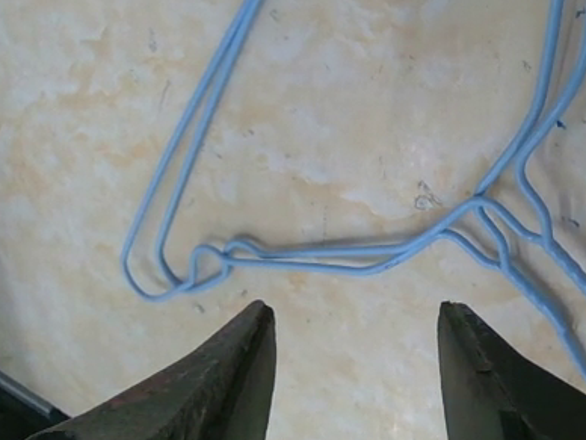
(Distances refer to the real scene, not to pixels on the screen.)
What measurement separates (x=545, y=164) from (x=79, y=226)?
0.303 m

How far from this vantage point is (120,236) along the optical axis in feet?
1.312

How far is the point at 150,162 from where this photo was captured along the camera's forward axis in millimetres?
354

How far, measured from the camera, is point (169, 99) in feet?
1.066

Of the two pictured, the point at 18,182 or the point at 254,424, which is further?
the point at 18,182

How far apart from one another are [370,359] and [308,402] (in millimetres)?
59

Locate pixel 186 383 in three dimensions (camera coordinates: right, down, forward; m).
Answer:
(-0.015, 0.024, 0.098)

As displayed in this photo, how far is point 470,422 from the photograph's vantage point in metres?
0.105

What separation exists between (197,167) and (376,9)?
133mm

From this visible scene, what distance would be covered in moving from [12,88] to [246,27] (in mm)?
205

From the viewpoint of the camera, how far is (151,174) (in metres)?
0.358

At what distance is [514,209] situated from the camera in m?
0.226

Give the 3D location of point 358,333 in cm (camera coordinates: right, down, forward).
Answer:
(3.1, 5.2, 30.0)

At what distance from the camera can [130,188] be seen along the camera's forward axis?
1.228 ft

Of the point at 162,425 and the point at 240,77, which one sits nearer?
the point at 162,425

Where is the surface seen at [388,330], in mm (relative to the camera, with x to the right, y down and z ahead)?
(43, 49, 288)

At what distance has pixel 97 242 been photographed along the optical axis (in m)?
0.417

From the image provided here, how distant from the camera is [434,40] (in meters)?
0.224

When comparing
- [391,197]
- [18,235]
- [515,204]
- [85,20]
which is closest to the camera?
[515,204]

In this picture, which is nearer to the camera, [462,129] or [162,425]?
[162,425]

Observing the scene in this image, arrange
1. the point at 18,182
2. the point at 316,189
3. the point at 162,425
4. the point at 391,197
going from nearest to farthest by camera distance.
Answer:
the point at 162,425, the point at 391,197, the point at 316,189, the point at 18,182

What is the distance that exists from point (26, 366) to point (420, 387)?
0.391 meters

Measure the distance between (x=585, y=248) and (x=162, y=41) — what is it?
0.210 m
